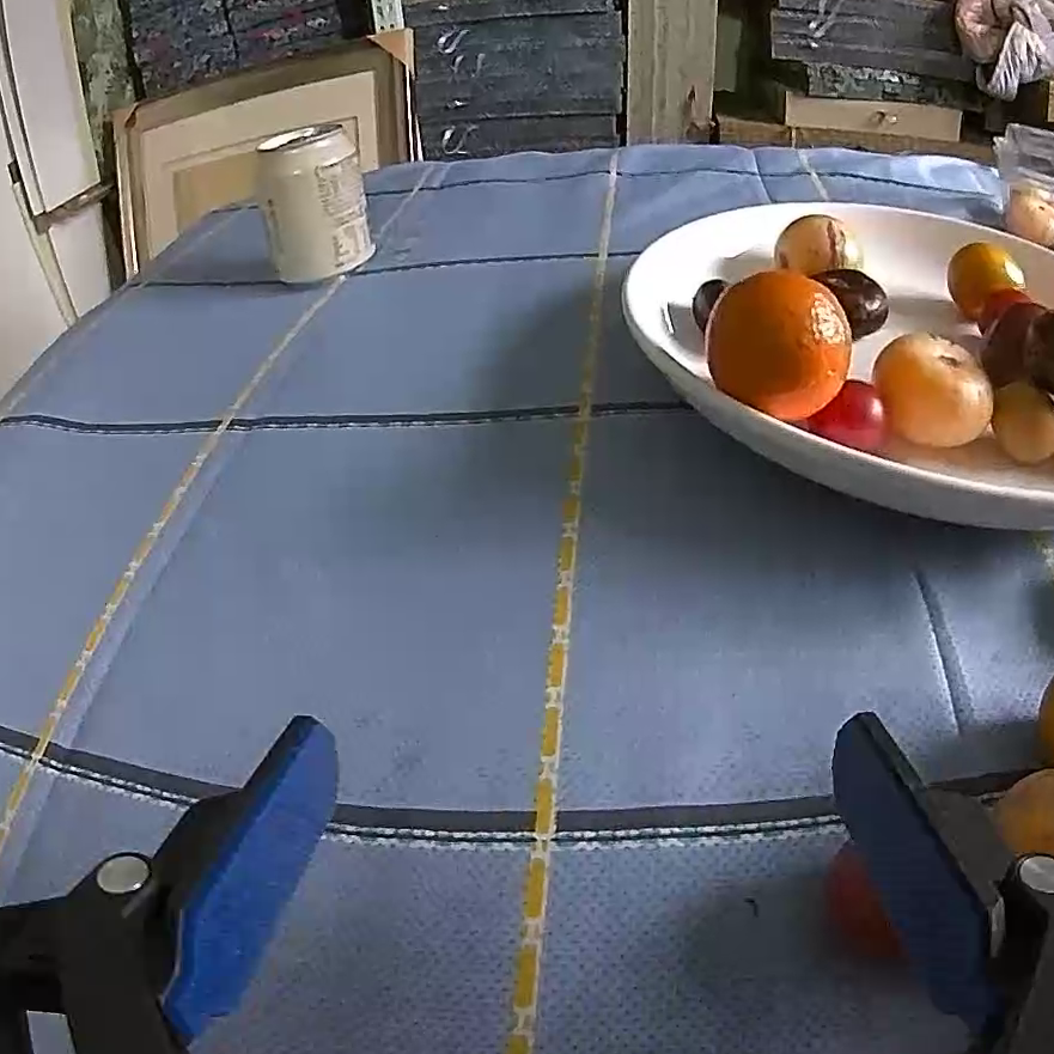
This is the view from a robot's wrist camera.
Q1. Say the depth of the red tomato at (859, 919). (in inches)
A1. 4.8 in

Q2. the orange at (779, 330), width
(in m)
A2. 0.044 m

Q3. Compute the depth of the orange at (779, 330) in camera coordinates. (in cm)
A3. 20.1 cm

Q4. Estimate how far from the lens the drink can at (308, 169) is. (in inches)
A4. 14.1 in

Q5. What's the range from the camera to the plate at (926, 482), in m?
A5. 0.184 m

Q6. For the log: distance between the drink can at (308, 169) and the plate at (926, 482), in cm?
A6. 35.8 cm

